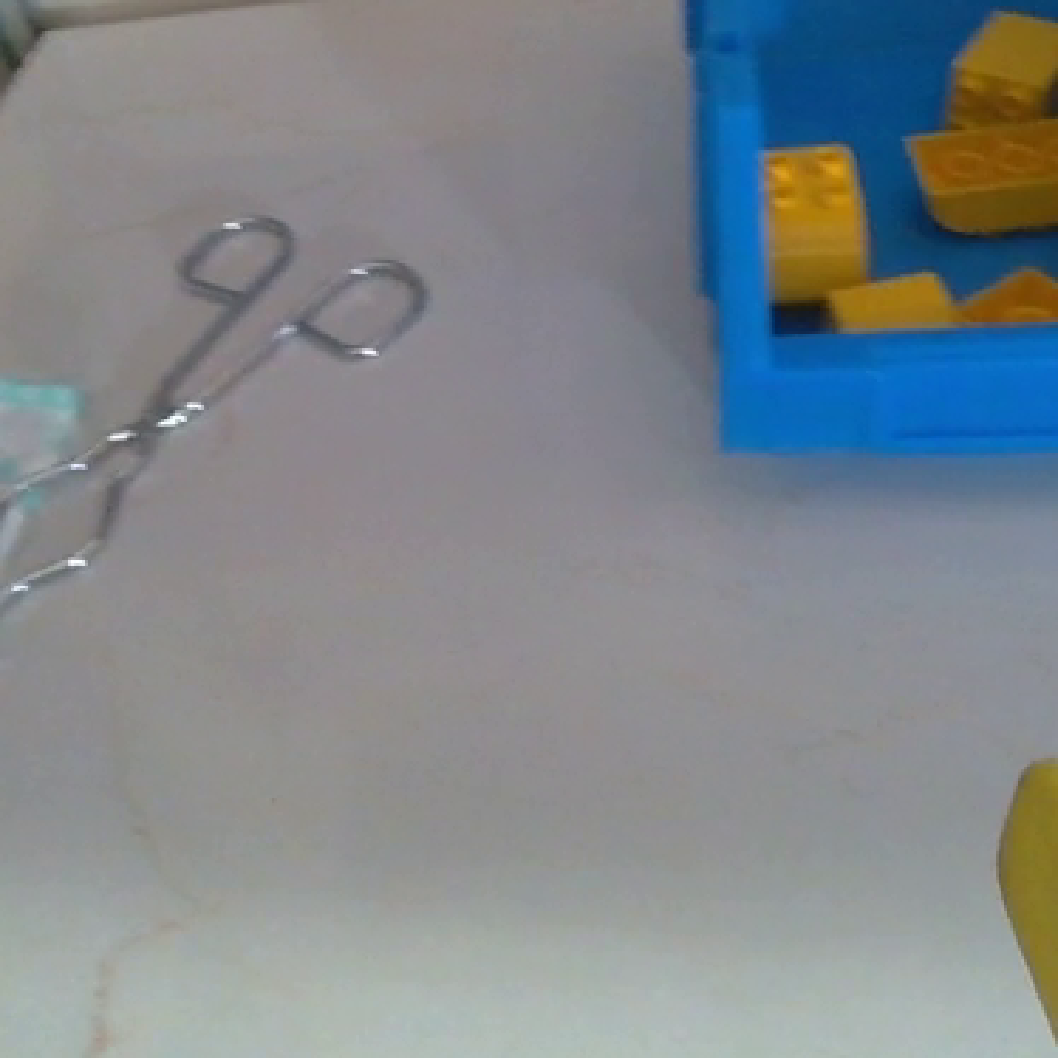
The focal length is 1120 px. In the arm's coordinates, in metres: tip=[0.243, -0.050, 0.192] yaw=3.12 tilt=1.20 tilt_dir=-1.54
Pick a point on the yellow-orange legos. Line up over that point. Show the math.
Yellow-orange legos: at (991, 199)
Spot straight below the gripper: below the image
Offset right in the image ≈ 0.159 m
Offset up in the image ≈ 0.254 m
Image right, in the arm's axes = (cos(yaw), sin(yaw)) = (cos(3.12), sin(3.12)) = (-1.000, 0.022)
Image up, in the arm's axes = (-sin(yaw), cos(yaw)) = (-0.022, -1.000)
Move = offset right · image right + offset up · image up = 0.159 · (-1.000, 0.022) + 0.254 · (-0.022, -1.000) = (-0.165, -0.251) m
Target = tip + move = (0.243, -0.050) + (-0.165, -0.251) = (0.078, -0.301) m
Distance to move = √((-0.165)² + (-0.251)²) = 0.300 m
Already lined up (within 0.02 m)? 0.300 ≥ 0.02, so no
